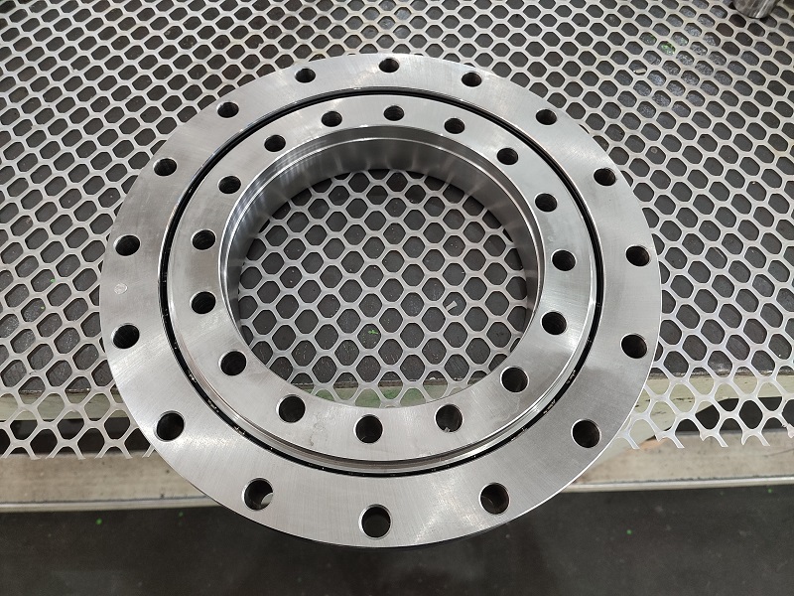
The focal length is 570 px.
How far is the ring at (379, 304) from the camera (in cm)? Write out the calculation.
Endpoints: (165, 280), (596, 280)
Physical size: about 27.4 cm
Apparent size = 596 - 165 = 431 px
Distance from the camera = focal length * physical size / apparent size = 570 * 27.4 / 431 = 36.2 cm
